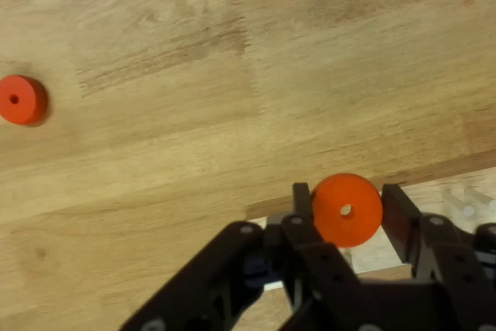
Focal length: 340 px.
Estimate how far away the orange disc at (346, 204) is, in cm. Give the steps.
Real span ≈ 3.5 cm
Opposite edges: (343, 173), (352, 246)
Apparent span = √((352 − 343)² + (246 − 173)²) = 74 px
Distance = focal length × real span / apparent span = 340 × 3.5 / 74 = 16.1 cm
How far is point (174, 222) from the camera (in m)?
0.26
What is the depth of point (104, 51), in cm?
25.0
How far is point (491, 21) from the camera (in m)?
0.22
